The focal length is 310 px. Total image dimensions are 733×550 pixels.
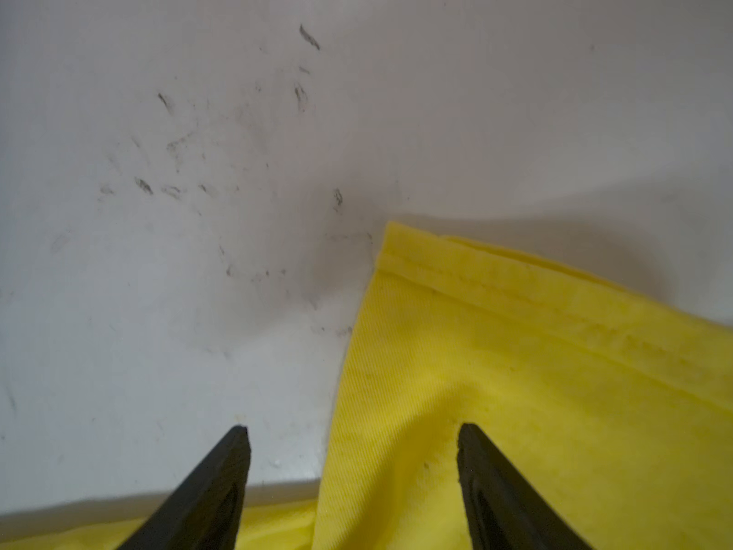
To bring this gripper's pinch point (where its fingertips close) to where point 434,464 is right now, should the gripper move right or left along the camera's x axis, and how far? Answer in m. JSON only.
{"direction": "right", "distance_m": 0.034}

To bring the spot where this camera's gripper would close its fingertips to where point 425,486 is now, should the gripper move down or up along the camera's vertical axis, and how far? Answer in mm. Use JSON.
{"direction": "down", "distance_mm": 35}

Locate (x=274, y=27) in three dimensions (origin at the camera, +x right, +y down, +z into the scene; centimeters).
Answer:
(-4.2, -10.4, 13.5)

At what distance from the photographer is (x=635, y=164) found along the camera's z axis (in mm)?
133

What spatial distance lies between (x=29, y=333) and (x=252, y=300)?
4.50 inches

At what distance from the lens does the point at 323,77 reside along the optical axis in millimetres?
135

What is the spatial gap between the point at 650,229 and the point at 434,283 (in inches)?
3.54

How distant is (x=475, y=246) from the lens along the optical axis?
0.435ft

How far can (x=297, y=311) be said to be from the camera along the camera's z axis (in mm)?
139

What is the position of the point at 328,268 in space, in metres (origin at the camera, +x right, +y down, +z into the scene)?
(-0.017, -0.003, 0.138)

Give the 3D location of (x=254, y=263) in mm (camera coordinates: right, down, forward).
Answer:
(-52, -5, 138)

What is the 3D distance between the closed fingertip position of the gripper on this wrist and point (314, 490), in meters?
0.07

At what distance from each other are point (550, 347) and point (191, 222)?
16.3 centimetres

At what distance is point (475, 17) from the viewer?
133 millimetres

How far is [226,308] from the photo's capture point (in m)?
0.14

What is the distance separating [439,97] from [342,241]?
0.07m

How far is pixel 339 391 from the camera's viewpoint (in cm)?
13.8

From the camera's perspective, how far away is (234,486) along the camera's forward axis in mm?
86

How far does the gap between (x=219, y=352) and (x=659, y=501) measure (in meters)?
0.19

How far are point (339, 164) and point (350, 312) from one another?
0.06 meters

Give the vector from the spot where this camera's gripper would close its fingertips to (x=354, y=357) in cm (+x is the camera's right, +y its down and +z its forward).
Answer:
(0.0, -1.6, 4.1)

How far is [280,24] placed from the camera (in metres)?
0.14
